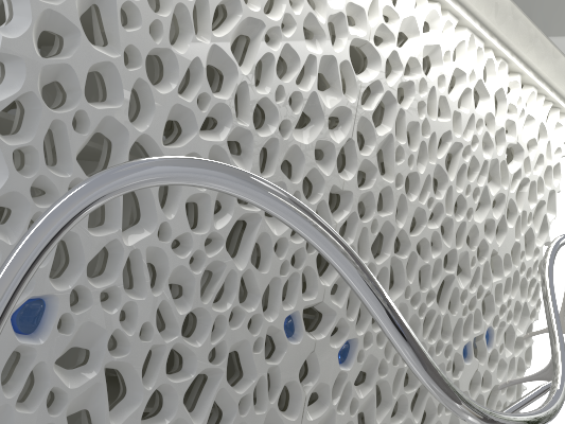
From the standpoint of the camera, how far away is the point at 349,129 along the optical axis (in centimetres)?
445

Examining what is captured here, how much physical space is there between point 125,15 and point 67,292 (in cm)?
101

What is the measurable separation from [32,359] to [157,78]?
1125 millimetres

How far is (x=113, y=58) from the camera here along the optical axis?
10.4 feet

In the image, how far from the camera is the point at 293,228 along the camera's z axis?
6.59 ft

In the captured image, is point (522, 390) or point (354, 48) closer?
point (354, 48)

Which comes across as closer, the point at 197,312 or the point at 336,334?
the point at 197,312

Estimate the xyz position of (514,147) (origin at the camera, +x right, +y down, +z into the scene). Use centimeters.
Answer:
(153, -42, 625)

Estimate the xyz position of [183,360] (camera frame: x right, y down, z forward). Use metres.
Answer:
(-0.39, 0.59, 3.67)

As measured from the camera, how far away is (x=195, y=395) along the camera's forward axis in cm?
379

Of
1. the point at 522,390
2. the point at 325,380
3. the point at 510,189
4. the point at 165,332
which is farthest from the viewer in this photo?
the point at 522,390

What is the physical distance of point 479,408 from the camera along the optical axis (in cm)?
244

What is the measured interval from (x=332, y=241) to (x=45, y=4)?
4.59 feet

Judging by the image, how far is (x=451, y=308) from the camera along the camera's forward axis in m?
5.69

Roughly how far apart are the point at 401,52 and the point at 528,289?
103 inches

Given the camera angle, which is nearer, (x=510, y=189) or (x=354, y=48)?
(x=354, y=48)

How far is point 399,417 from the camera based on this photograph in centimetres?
522

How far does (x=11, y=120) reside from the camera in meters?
3.11

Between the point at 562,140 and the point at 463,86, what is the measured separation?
5.78ft

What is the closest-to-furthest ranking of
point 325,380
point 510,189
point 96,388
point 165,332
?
point 96,388 < point 165,332 < point 325,380 < point 510,189

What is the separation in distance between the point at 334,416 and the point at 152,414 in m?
1.23

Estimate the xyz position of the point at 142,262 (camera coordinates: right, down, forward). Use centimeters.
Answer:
(-50, 18, 337)

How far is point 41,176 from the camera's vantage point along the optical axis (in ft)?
9.74
